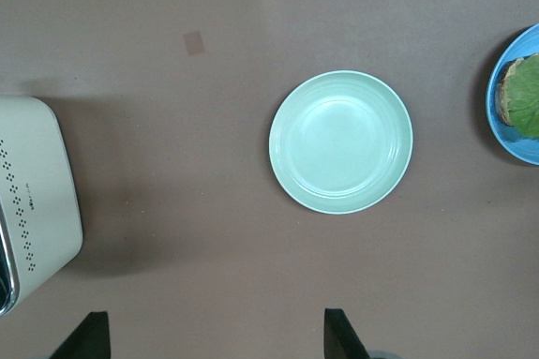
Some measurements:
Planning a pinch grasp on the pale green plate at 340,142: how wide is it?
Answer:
around 20.2 cm
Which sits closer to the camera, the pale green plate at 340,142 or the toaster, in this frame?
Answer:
the toaster
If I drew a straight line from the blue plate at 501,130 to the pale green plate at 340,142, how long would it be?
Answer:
around 22.5 cm
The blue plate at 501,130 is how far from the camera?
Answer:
around 50.7 cm
